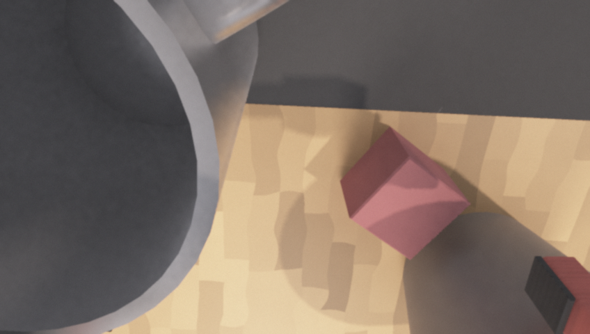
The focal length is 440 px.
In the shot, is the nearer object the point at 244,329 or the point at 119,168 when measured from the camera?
the point at 119,168

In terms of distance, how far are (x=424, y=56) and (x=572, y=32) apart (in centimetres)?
5.2

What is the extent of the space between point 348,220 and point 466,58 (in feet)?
0.255

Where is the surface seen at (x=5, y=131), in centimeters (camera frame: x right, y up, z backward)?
(-7.2, 0.9, -10.9)

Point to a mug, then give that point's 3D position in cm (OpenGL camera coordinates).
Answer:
[113, 151], at (-5.6, 0.5, -13.4)

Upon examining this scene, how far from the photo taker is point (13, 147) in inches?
4.26

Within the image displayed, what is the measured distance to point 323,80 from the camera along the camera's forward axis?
6.23 inches

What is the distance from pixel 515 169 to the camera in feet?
0.574

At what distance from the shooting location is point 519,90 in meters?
0.161

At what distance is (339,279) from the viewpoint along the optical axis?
0.197 metres

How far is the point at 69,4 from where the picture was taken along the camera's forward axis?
0.141 metres

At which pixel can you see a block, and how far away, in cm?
(401, 194), 14.5 cm

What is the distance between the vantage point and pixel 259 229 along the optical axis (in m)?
0.184

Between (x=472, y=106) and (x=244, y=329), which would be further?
(x=244, y=329)

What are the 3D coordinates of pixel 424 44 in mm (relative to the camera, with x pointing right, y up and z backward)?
(45, 43, -154)

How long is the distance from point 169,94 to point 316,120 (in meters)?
0.054

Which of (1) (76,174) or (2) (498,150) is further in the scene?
(2) (498,150)

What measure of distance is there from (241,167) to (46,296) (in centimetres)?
9.9

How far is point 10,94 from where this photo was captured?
11.5cm
